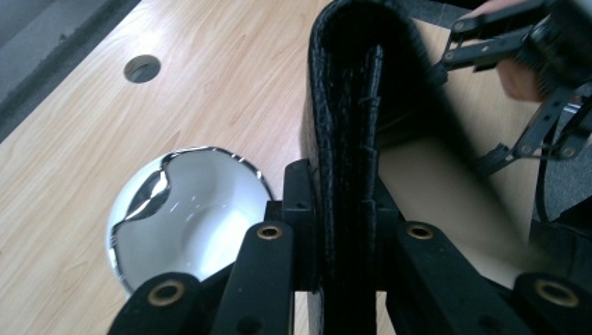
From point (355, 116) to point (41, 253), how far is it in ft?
1.239

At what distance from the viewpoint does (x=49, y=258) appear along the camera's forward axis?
31.0 centimetres

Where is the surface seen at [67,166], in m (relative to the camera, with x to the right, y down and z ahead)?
(-0.267, -0.001, 0.352)

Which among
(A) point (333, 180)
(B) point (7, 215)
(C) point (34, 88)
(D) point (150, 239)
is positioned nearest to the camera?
(A) point (333, 180)

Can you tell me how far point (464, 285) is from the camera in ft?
0.187

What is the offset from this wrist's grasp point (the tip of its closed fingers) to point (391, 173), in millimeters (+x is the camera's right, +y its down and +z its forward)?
(96, -1, 222)

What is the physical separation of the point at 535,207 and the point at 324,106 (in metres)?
0.363

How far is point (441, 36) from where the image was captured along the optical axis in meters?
0.421

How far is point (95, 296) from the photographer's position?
29.6 cm

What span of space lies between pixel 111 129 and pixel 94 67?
0.108 metres

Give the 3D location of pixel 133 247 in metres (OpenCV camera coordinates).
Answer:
(-0.123, 0.061, 0.228)

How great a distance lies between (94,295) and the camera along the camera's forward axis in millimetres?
296

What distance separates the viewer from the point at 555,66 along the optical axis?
19.3 cm

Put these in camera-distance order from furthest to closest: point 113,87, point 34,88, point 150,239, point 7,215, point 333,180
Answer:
point 34,88, point 113,87, point 7,215, point 150,239, point 333,180

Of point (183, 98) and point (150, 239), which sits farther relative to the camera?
point (183, 98)

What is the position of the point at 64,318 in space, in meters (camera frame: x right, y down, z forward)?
(-0.222, 0.145, 0.288)

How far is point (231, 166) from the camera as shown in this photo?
0.275 m

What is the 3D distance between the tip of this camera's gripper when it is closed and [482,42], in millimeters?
183

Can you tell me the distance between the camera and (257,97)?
15.36 inches

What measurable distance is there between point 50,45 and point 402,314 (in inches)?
60.63

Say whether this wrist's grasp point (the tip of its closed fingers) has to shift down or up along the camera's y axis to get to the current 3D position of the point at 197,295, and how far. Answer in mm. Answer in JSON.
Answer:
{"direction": "down", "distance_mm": 18}

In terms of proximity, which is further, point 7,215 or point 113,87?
point 113,87

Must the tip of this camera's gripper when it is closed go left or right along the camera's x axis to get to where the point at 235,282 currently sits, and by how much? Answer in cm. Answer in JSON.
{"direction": "left", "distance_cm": 2.2}

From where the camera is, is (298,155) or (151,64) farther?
(151,64)

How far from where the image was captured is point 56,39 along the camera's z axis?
1167 mm

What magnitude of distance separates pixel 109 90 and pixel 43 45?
3.650 feet

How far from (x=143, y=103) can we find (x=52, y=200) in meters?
0.150
